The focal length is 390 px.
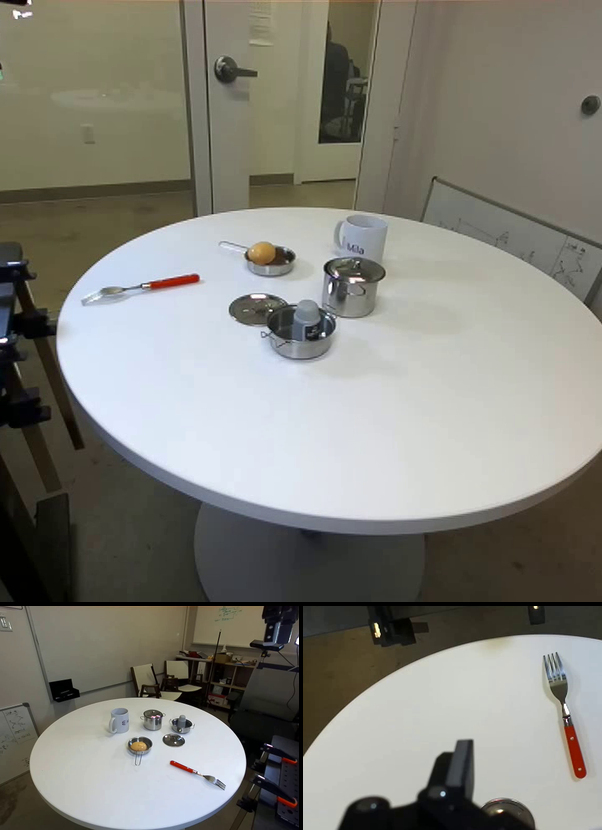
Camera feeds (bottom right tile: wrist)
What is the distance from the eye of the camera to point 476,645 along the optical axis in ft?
1.866

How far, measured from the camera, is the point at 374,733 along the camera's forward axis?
62.7 cm

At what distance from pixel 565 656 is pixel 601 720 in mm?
111

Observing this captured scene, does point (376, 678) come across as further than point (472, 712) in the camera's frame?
Yes

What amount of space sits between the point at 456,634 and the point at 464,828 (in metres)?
1.241

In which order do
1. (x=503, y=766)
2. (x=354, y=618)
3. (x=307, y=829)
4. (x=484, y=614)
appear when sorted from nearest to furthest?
(x=354, y=618), (x=503, y=766), (x=307, y=829), (x=484, y=614)

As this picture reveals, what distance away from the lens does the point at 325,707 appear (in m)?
1.494

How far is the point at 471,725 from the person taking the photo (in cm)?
59.1

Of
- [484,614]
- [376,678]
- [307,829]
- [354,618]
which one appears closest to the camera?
[354,618]

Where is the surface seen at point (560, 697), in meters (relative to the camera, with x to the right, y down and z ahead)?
(0.156, -0.029, 0.543)

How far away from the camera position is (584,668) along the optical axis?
540 millimetres

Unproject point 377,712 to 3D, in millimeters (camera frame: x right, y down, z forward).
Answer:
(-114, -8, 621)

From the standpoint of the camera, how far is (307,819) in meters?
0.679

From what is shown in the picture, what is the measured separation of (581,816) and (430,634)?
895mm

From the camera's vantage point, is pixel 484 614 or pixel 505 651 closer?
pixel 505 651

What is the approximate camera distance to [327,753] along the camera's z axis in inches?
25.60

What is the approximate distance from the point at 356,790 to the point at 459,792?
560 millimetres

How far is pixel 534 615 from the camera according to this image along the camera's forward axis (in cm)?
49.6

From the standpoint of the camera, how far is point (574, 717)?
1.833 ft

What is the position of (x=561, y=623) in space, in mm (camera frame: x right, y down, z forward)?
(362, -316, 1250)

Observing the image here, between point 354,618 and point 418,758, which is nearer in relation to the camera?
point 354,618

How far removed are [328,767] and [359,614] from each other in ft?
0.834

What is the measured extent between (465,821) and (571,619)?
1.255 m
